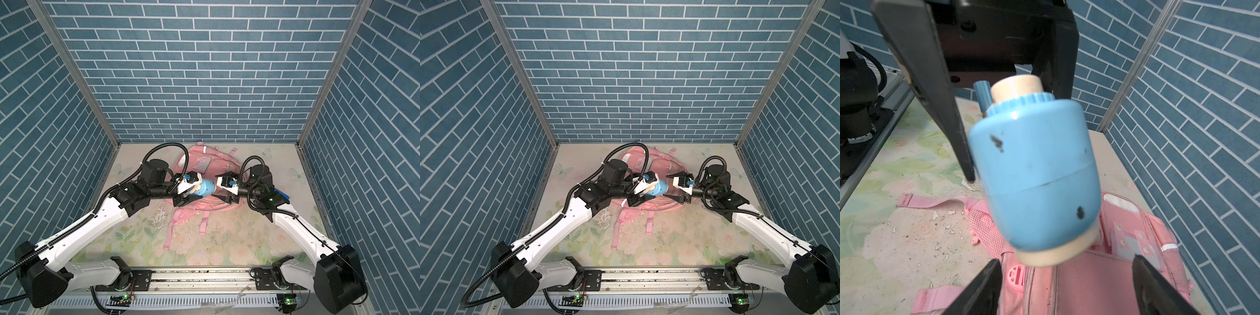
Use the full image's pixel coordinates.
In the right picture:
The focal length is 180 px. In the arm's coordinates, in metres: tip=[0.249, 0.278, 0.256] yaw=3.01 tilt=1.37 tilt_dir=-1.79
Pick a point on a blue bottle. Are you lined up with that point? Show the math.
Blue bottle: pixel (1034, 175)
Spot straight below the gripper: (1062, 266)
Offset right in the image ≈ -0.032 m
Offset up in the image ≈ 0.008 m
Image right, in the arm's axes = (cos(yaw), sin(yaw)) = (cos(3.01), sin(3.01)) = (-0.991, 0.131)
Image up, in the arm's axes = (-sin(yaw), cos(yaw)) = (-0.131, -0.991)
Move = offset right · image right + offset up · image up = -0.032 · (-0.991, 0.131) + 0.008 · (-0.131, -0.991) = (0.031, -0.012) m
Target = tip + move = (0.249, 0.278) + (0.031, -0.012) = (0.280, 0.266) m
Length of the move = √(0.031² + (-0.012)²) = 0.033 m
Lined up (within 0.02 m)? 0.033 ≥ 0.02, so no
